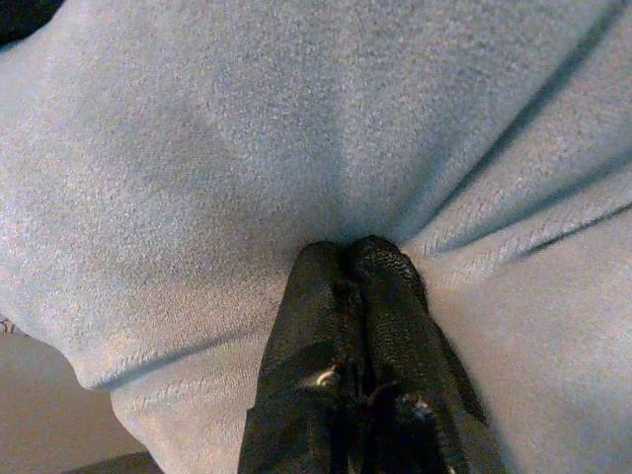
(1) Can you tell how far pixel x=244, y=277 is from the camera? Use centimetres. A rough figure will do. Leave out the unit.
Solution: 9
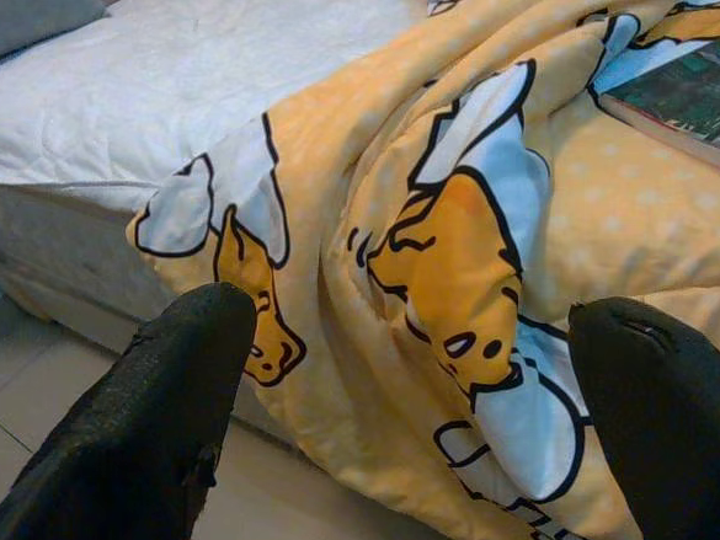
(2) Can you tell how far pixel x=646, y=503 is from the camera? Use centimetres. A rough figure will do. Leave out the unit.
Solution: 8
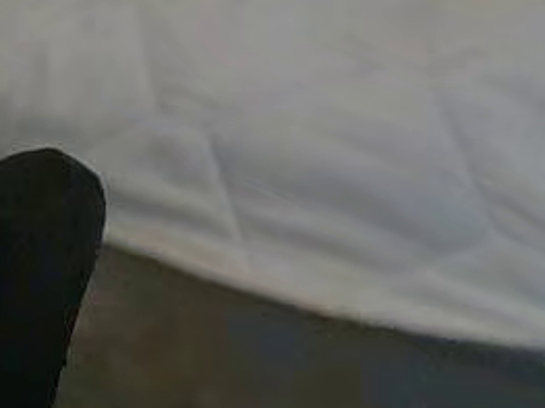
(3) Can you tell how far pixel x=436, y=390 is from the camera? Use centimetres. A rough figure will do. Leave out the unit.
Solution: 37
